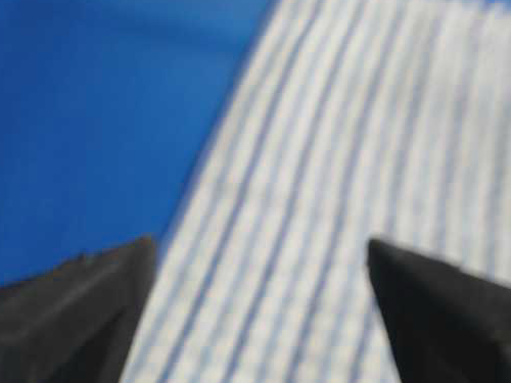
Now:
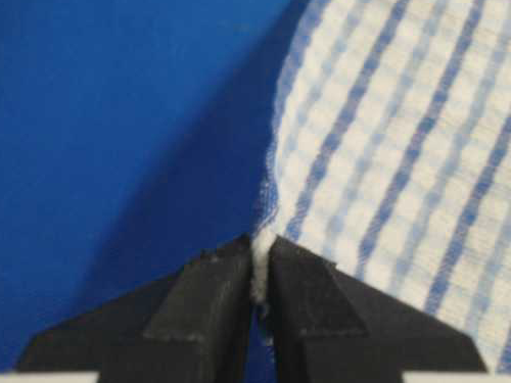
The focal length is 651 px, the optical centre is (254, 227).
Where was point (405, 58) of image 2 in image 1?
[250, 229]
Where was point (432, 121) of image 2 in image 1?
[272, 269]
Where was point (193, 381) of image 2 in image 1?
on the gripper
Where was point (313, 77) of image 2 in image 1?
[187, 249]
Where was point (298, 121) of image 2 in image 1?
[178, 280]
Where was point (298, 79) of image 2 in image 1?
[177, 251]
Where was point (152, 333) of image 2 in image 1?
on the gripper
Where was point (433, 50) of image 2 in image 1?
[269, 221]
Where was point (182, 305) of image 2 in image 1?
on the gripper
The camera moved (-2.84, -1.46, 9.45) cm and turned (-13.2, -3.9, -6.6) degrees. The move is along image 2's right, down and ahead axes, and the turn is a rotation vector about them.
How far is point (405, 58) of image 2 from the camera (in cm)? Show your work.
In image 1: (250, 229)
Lens distortion: small
Corrected for the turn = (250, 229) rotated by (13.2, 3.9, 6.6) degrees = (304, 79)
Parallax in x = 304 - 405 = -101 px
Pixels from centre = 304 - 254 = 50 px
Depth = (focal length · move right - pixels from centre · move ahead) / parallax = (651 · (-2.84) - 50 · 9.45) / (-101) = (-1848.84 - 472.5) / (-101) = -2321.34 / (-101) = 23.0 cm
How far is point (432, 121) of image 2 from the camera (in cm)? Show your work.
In image 1: (272, 269)
Lens distortion: small
Corrected for the turn = (272, 269) rotated by (13.2, 3.9, 6.6) degrees = (321, 123)
Parallax in x = 321 - 432 = -111 px
Pixels from centre = 321 - 254 = 67 px
Depth = (focal length · move right - pixels from centre · move ahead) / parallax = (651 · (-2.84) - 67 · 9.45) / (-111) = (-1848.84 - 633.15) / (-111) = -2481.99 / (-111) = 22.4 cm
